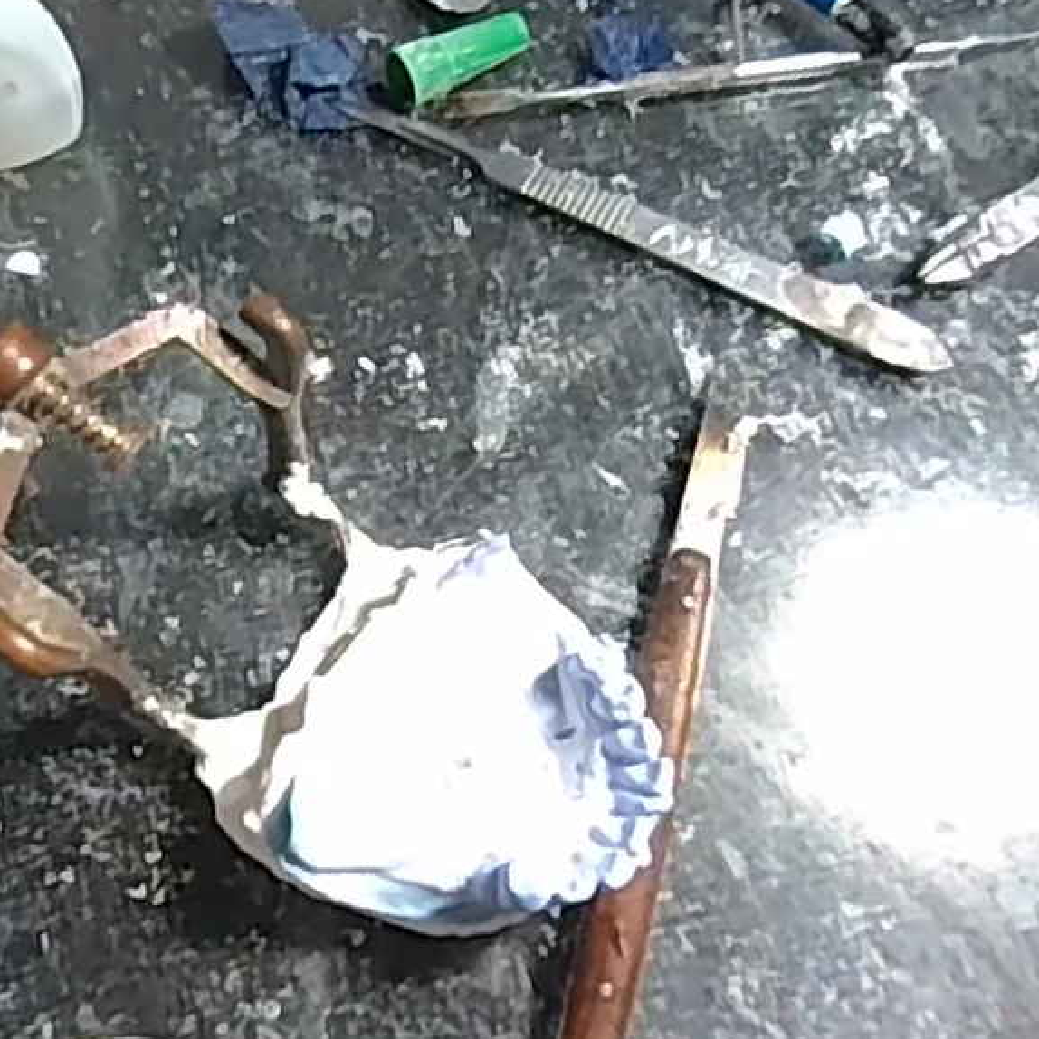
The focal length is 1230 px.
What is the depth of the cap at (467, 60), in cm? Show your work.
Endpoints: (387, 83), (531, 34)
Real size ~ 3.4 cm
Size in pixels = sqrt((531 - 387)**2 + (83 - 34)**2) = 152 px
Distance = focal length * real size / size in pixels = 1230 * 3.4 / 152 = 27.5 cm
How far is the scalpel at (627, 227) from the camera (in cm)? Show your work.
Endpoints: (362, 101), (943, 370)
Real size ~ 13.7 cm
Size in pixels = sqrt((943 - 362)**2 + (370 - 101)**2) = 640 px
Distance = focal length * real size / size in pixels = 1230 * 13.7 / 640 = 26.3 cm
